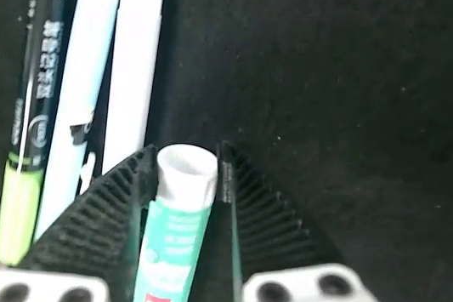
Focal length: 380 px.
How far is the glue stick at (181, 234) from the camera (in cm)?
13.1
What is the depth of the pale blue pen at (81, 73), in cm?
10.7
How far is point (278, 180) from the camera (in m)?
0.133
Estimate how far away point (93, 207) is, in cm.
9.9
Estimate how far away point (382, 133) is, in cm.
12.5
